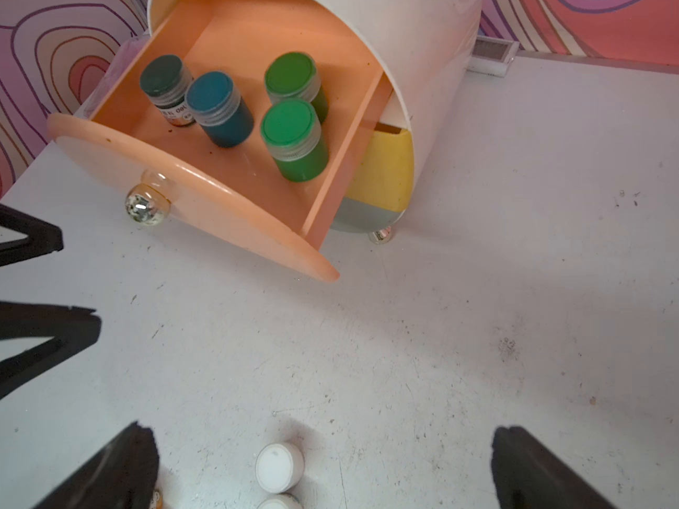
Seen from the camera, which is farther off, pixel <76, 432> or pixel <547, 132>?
pixel <547, 132>
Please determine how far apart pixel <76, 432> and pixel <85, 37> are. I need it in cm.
approx. 63.0 cm
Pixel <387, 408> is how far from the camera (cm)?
approx. 32.2 cm
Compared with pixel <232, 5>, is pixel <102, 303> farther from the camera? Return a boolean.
true
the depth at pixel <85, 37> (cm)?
approx. 62.0 cm
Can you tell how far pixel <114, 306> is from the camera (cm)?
approx. 41.5 cm
